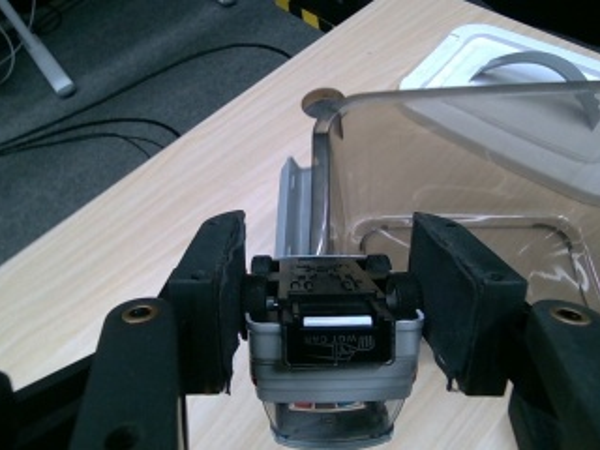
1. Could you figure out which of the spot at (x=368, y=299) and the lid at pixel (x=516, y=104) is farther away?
The lid at pixel (x=516, y=104) is farther.
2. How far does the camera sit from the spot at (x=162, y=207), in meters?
Maybe 0.401 m.
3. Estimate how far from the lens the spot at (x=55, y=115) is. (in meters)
Roughly 1.437 m from the viewpoint.
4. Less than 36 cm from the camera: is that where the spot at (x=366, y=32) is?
No
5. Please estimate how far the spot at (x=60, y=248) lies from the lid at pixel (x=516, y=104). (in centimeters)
~40.4 cm
